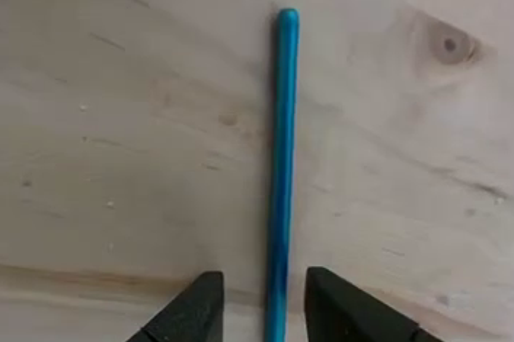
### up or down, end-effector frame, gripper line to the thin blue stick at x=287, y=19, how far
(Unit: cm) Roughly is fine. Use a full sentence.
In the eye-in-hand camera, the up/down gap between the gripper's aim and the thin blue stick at x=287, y=19 is 6 centimeters up.

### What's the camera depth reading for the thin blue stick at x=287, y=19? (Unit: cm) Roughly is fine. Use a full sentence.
The estimated depth of the thin blue stick at x=287, y=19 from the camera is 9 centimeters.

